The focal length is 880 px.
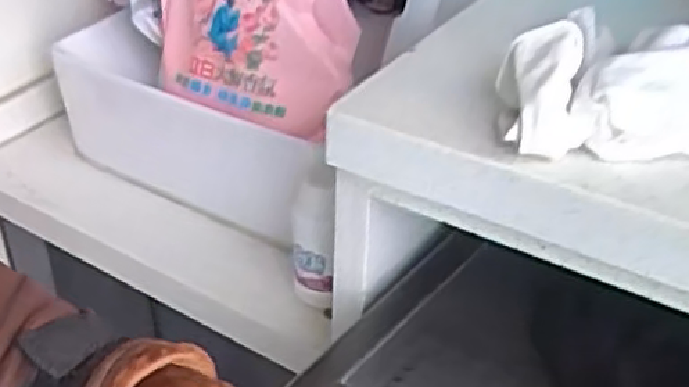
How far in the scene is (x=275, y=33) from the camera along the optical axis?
2.900 feet

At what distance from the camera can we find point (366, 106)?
2.061 ft

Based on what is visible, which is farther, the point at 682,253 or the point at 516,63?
the point at 516,63

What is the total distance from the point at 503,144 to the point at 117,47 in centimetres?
59.0

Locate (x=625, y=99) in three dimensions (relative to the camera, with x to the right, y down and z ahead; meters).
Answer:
(0.161, -0.053, 0.566)

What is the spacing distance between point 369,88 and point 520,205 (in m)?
0.147

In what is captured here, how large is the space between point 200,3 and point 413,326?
44.6cm

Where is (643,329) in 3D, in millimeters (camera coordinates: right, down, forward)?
(198, 94, 632)

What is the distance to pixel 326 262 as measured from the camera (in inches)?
30.54

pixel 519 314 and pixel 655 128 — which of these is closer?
pixel 655 128

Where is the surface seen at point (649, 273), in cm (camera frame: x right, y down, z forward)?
(16.9, 4.8, 53.6)

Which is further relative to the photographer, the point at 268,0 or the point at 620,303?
the point at 268,0

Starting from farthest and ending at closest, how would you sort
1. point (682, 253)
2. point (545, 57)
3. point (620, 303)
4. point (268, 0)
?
point (268, 0) → point (620, 303) → point (545, 57) → point (682, 253)

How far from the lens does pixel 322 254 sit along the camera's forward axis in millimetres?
775

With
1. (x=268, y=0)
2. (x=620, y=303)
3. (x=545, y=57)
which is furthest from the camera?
(x=268, y=0)

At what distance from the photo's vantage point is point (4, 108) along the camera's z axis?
1.022 m

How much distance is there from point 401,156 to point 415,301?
138mm

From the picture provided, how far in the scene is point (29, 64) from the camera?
42.41 inches

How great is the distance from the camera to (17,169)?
0.983 meters

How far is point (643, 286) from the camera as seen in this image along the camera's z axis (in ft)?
1.807

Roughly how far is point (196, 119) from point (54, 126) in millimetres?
262

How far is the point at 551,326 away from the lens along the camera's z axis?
2.125 ft
